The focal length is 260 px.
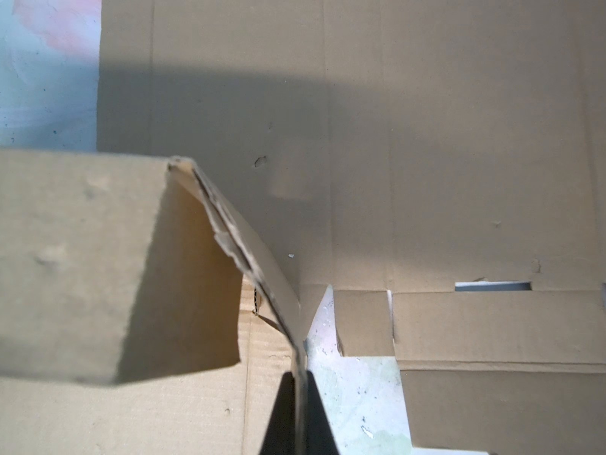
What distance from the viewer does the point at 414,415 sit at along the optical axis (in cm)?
18.7

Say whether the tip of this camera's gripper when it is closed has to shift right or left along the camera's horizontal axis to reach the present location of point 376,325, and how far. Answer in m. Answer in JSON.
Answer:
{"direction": "right", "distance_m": 0.062}

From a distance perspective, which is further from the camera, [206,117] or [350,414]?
[206,117]

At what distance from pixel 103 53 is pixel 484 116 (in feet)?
1.163

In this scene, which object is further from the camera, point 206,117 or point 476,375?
point 206,117

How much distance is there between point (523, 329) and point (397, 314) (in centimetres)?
10.0

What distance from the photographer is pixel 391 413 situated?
205mm

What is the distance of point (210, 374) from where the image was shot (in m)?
0.211

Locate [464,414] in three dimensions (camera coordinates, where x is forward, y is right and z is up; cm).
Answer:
(18.6, 11.8, -12.8)

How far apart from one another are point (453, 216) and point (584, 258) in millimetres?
108

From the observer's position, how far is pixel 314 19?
24.5 cm

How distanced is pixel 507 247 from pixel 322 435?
22.8cm

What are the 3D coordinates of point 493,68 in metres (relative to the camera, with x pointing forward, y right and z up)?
(0.236, 0.166, 0.130)

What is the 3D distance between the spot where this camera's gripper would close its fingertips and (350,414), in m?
0.150

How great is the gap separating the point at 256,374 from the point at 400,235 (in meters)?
0.164

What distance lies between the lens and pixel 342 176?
0.744 feet

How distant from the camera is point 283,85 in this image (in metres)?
0.238

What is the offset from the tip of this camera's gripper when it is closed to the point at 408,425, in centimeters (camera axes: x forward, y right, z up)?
(9.5, 8.2, -8.3)

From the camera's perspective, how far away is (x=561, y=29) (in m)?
0.239

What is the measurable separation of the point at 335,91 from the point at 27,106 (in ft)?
0.968

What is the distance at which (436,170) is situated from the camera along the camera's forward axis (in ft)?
0.743

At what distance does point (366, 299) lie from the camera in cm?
20.9

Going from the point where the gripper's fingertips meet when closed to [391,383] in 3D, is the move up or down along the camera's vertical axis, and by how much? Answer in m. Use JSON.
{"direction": "down", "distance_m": 0.066}

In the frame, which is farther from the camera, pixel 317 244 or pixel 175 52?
pixel 175 52

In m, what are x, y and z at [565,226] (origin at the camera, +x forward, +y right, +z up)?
(0.219, 0.217, 0.001)
